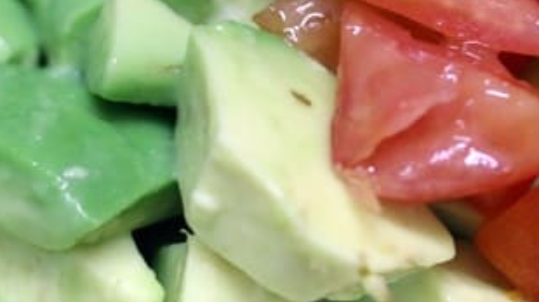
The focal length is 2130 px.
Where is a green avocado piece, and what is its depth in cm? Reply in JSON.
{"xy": [282, 172], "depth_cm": 17.0}
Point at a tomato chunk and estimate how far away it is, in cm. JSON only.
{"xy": [440, 117], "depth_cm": 17.5}
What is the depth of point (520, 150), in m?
0.175
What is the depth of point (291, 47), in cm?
18.2
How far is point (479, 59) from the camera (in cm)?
17.9
